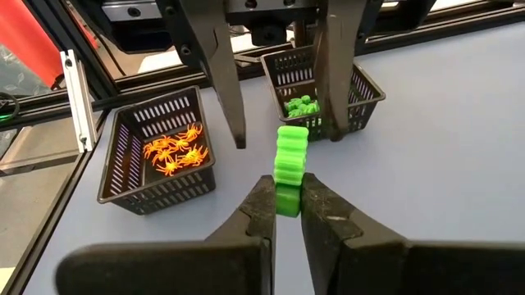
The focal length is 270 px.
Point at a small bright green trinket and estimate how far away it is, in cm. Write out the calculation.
Pixel: (290, 156)
Endpoints: (284, 216), (294, 126)
Apparent size = √((294 - 284)² + (216 - 126)²) = 91 px
True size ≈ 3.4 cm
Distance = focal length × true size / apparent size = 270 × 3.4 / 91 = 10.1 cm
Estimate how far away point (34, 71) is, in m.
2.025
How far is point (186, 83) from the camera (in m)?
0.448
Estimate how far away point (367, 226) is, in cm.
6.5
